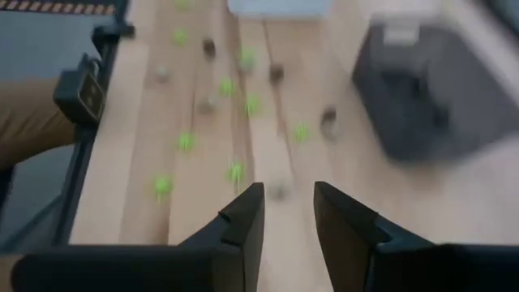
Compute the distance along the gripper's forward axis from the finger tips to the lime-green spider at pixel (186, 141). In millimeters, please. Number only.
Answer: 207
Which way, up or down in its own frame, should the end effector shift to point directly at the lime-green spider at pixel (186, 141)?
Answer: down
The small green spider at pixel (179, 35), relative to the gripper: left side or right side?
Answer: left
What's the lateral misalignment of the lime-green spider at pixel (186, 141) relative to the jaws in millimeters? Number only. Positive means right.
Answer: -101
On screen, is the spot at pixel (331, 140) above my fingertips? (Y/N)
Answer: Y
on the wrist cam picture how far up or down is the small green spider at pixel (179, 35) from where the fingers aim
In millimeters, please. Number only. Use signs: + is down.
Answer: -76
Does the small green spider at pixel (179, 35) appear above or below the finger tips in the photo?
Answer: above
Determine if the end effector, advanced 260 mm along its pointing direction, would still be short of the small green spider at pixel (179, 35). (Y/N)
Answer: Y
